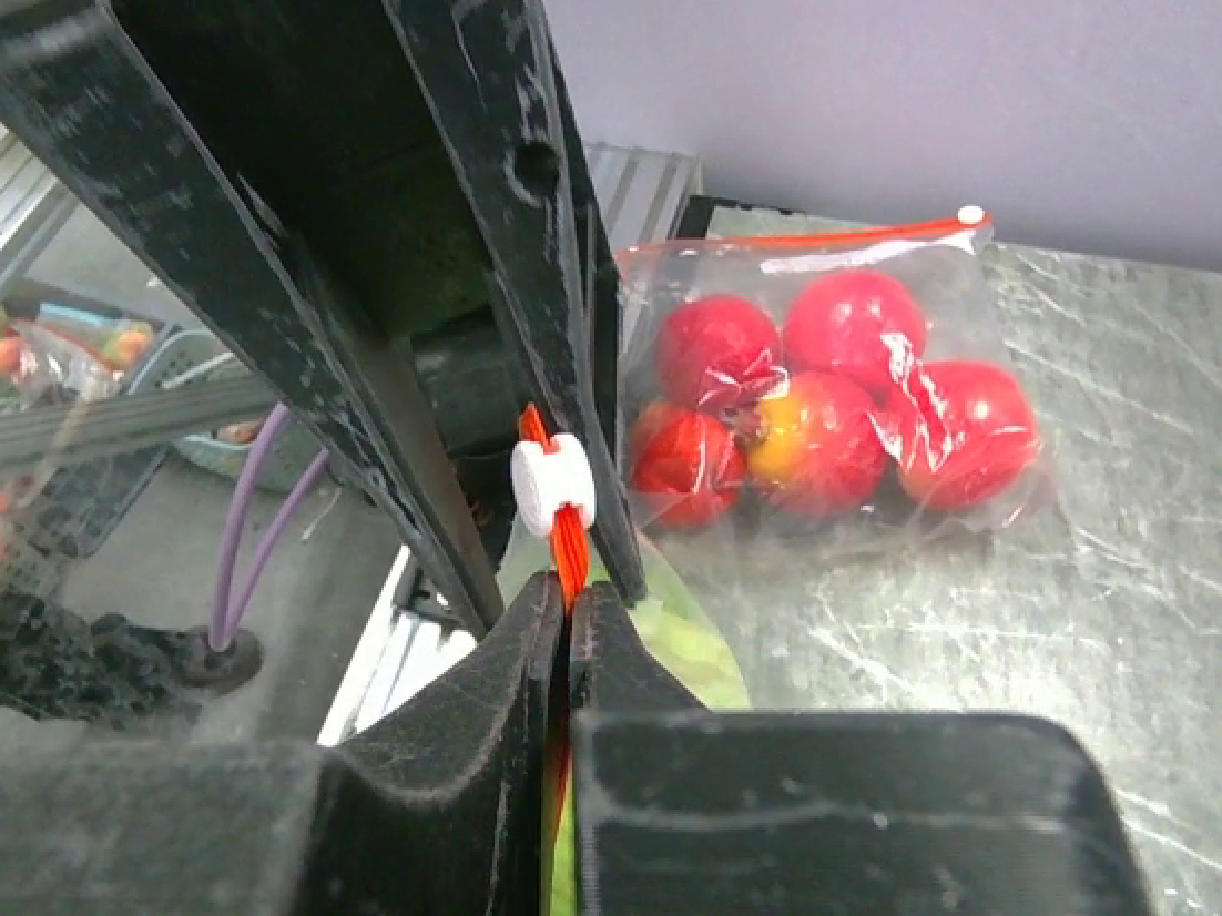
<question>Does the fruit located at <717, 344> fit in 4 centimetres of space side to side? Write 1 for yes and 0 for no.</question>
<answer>0</answer>
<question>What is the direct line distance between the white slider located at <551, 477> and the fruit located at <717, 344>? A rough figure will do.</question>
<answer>34 centimetres</answer>
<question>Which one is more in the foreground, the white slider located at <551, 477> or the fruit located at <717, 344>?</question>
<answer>the white slider</answer>
